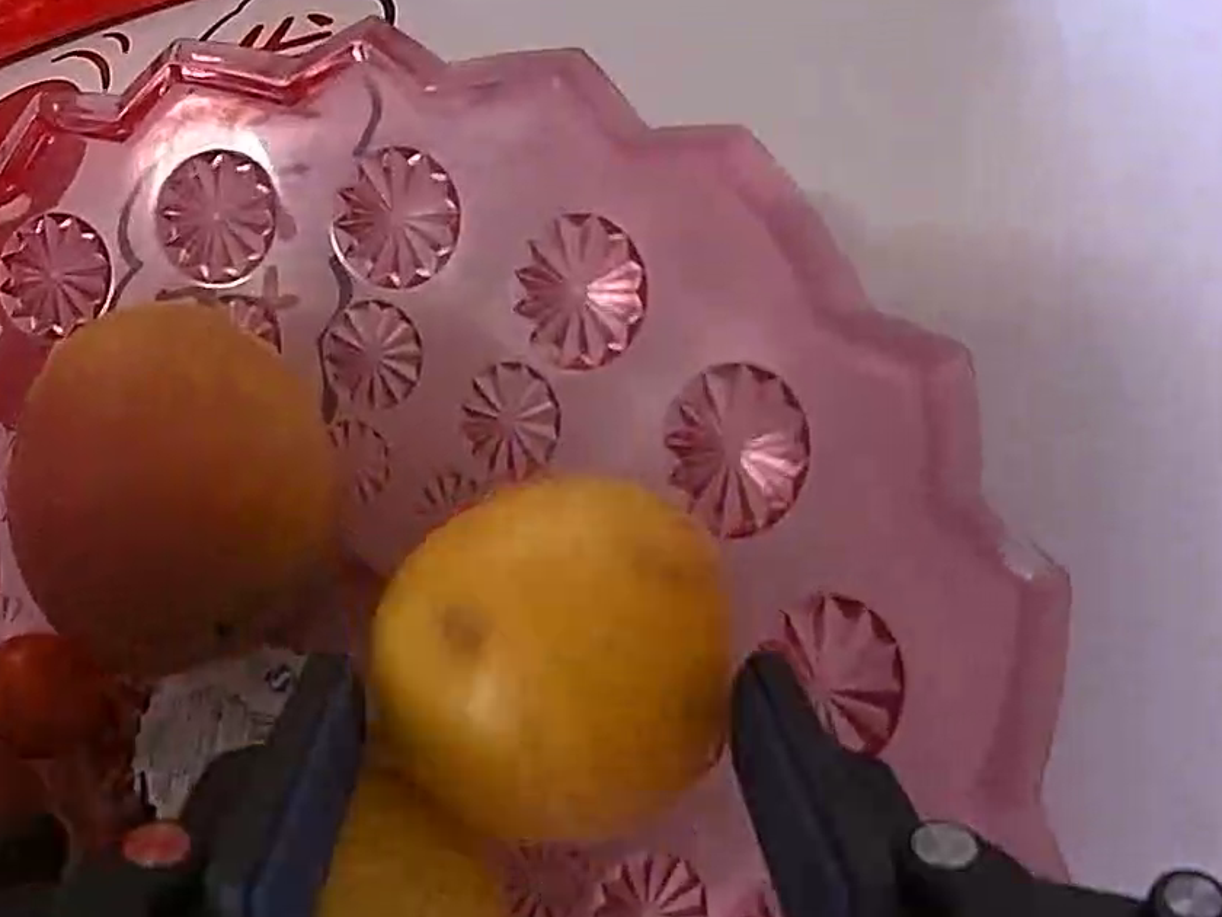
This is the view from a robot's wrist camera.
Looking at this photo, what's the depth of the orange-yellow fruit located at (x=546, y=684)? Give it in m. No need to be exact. 0.10 metres
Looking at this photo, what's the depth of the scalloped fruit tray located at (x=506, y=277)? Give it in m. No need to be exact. 0.17 metres
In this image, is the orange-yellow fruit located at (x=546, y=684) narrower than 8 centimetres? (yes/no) Yes
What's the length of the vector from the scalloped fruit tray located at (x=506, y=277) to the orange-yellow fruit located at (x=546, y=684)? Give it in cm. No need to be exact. 9 centimetres
